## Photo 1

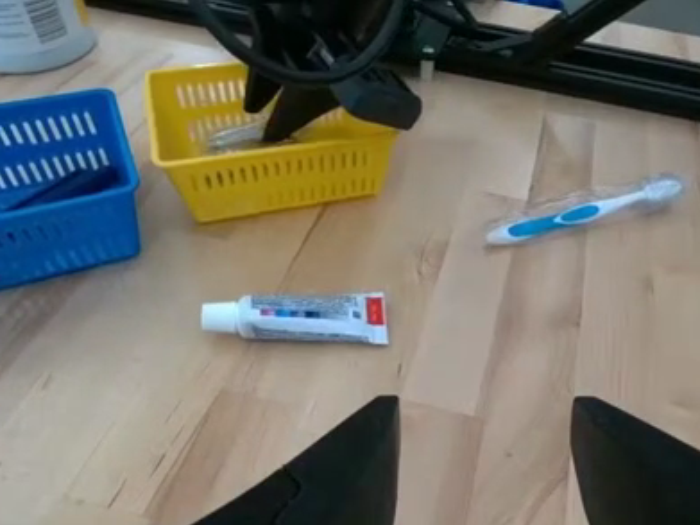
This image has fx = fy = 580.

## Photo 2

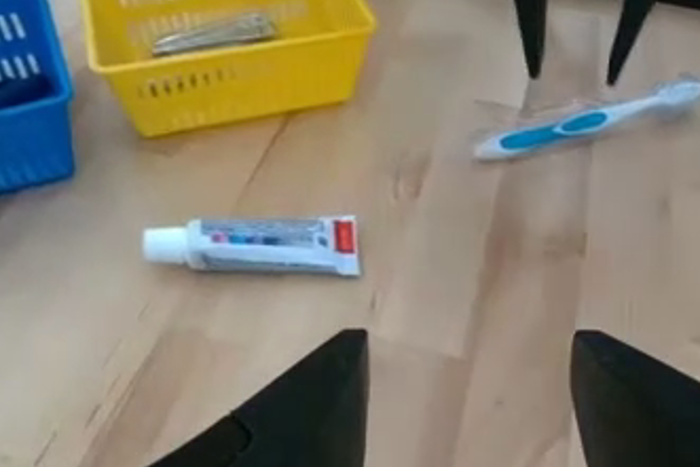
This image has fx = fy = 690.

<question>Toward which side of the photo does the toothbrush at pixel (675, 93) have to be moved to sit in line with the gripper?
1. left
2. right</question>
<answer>1</answer>
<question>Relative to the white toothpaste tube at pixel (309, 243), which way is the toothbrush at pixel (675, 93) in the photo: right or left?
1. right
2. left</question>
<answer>1</answer>
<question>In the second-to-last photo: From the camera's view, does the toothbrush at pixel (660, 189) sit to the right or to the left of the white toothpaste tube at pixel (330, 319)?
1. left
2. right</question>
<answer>2</answer>
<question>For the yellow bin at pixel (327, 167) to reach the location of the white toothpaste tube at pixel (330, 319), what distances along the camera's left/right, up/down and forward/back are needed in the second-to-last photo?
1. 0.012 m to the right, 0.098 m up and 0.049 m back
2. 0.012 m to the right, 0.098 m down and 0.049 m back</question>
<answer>2</answer>
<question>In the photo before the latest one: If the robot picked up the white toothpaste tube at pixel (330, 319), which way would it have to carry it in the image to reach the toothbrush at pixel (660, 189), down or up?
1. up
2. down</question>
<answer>1</answer>
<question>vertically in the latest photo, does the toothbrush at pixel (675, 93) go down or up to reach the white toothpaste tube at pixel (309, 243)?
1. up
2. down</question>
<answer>2</answer>
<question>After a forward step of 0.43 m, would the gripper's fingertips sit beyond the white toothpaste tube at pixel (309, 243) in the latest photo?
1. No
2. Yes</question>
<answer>2</answer>
